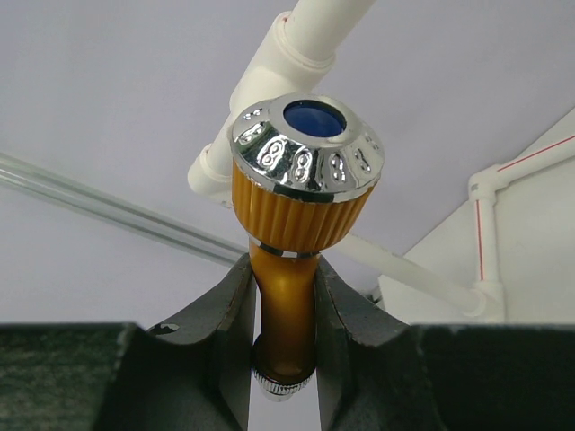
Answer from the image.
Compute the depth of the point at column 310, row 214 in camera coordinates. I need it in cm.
around 9.0 cm

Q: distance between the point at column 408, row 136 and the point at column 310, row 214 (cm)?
around 42.2 cm

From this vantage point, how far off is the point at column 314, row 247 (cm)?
around 10.3 cm

